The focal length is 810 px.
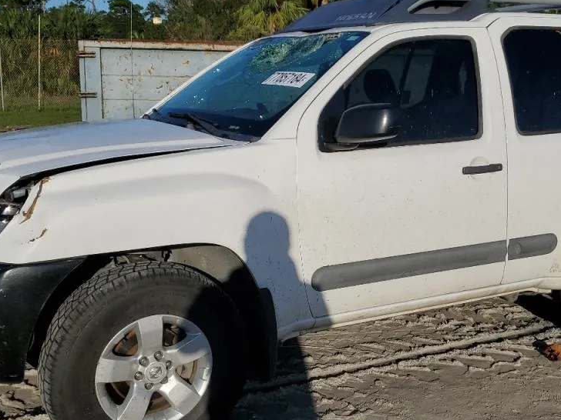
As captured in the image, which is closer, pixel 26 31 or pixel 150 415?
pixel 150 415

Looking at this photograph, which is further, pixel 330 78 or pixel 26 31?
pixel 26 31

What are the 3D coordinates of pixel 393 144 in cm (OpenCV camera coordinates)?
(55, -32, 391)

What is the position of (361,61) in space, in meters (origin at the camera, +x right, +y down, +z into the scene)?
(0.40, -0.72, 3.91)

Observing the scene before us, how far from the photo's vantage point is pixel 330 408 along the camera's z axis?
13.1 feet

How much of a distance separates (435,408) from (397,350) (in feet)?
2.72

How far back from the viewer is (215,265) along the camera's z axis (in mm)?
3619

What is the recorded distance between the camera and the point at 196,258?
366cm

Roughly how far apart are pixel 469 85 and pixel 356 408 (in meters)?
1.77

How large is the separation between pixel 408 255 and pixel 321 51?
1.14 metres

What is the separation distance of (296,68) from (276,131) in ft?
2.01

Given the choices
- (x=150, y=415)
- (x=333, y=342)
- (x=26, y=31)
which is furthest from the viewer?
(x=26, y=31)

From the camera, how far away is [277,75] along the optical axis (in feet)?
13.8

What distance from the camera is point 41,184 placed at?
3.19m

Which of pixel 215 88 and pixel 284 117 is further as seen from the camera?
pixel 215 88

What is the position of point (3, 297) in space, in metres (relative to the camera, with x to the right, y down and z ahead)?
(-1.06, 0.34, 3.16)

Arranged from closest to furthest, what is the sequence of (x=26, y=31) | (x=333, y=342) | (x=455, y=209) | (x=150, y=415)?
(x=150, y=415) < (x=455, y=209) < (x=333, y=342) < (x=26, y=31)

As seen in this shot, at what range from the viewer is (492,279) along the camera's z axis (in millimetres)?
4294

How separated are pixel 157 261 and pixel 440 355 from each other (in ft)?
6.78

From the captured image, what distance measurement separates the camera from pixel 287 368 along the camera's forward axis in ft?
14.8

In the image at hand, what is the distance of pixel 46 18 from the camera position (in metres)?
28.0

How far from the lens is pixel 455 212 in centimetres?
406

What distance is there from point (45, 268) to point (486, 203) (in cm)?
221
